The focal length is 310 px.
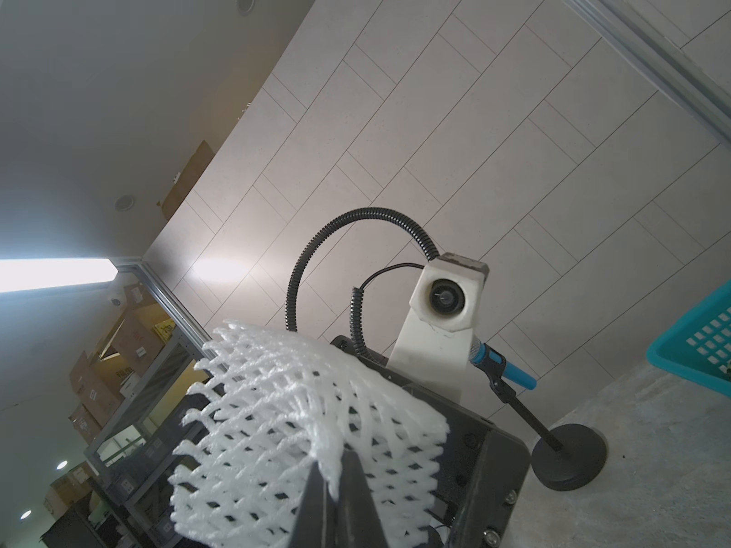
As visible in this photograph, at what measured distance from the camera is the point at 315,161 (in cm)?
73.8

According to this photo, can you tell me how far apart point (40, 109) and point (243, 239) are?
1302mm

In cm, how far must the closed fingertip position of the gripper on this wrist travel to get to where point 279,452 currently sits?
3.6

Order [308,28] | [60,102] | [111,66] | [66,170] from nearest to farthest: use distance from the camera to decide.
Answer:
[308,28], [60,102], [111,66], [66,170]

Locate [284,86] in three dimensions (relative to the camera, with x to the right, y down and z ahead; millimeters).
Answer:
(-197, -416, 738)

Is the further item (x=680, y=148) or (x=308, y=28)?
(x=308, y=28)

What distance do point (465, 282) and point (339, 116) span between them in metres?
0.635

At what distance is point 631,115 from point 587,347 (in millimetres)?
405

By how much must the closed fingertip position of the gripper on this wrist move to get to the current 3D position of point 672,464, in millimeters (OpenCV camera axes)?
(398, 171, 328)

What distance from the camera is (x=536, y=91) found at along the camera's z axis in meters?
0.639

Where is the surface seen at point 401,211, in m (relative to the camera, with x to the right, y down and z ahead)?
(0.077, -0.129, 0.709)

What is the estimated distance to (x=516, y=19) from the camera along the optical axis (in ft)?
2.077

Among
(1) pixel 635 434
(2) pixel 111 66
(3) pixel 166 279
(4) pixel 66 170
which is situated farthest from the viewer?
(4) pixel 66 170

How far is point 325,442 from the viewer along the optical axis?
9.6 centimetres

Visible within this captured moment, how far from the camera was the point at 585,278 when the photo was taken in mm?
651

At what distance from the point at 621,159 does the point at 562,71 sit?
0.609 feet

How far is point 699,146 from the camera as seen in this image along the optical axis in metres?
0.601

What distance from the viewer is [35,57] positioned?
112.1 cm

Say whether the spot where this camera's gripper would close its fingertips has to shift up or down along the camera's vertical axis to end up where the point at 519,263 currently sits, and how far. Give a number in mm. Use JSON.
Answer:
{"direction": "up", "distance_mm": 73}

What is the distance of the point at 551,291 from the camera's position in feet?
2.181

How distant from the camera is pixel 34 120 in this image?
4.041 ft

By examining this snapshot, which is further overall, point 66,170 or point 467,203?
point 66,170

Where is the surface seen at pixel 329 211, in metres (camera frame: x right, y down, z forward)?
(-0.091, -0.137, 0.741)

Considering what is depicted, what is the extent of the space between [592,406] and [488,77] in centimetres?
60.9

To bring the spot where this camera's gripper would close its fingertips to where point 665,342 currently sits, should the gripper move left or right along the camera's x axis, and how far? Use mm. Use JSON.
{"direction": "right", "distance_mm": 391}

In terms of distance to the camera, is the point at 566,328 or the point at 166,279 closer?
the point at 566,328

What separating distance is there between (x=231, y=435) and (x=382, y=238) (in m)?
0.625
